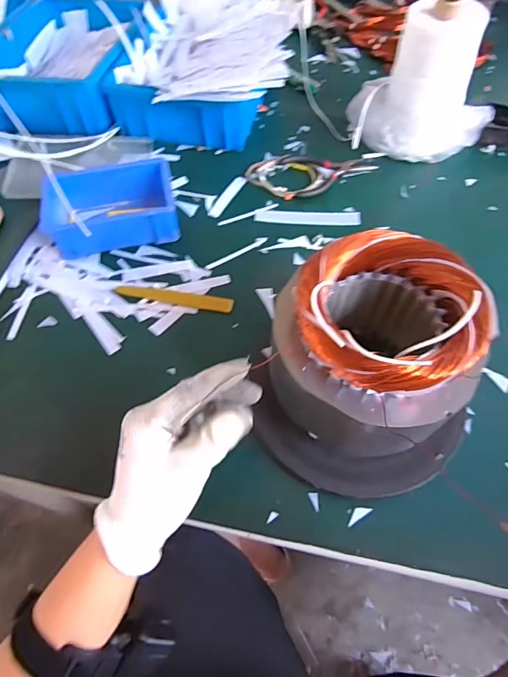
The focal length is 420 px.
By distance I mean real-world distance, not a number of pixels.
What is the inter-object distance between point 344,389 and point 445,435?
0.14 m

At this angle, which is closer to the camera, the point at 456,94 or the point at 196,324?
the point at 196,324

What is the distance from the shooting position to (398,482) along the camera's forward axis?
354 mm

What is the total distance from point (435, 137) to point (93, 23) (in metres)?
0.60

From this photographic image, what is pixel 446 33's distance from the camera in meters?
0.47

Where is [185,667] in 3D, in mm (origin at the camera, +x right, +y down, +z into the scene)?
(-69, 328, 449)

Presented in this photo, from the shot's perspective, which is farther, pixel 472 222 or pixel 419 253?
pixel 472 222

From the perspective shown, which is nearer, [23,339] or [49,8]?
[23,339]

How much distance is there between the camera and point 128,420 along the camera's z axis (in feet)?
0.97

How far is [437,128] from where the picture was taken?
0.53 metres

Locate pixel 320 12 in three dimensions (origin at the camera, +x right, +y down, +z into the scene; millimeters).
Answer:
(133, -659, 811)

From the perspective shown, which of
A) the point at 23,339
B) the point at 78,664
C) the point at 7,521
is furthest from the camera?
the point at 7,521

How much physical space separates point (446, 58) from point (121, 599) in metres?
0.63

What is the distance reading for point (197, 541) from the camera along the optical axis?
0.52 meters

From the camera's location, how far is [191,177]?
0.56 m

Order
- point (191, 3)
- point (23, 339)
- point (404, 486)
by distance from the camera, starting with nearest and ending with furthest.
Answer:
point (404, 486) → point (23, 339) → point (191, 3)

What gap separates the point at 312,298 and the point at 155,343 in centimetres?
21.6

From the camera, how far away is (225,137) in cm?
57.1

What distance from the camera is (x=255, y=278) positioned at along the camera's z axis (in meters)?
0.48

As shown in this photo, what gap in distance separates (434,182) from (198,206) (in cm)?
31.4

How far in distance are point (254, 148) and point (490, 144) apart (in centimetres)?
33.4

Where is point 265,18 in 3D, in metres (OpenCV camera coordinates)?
(0.016, -0.471, 0.592)

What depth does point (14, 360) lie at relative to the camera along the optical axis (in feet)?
1.41
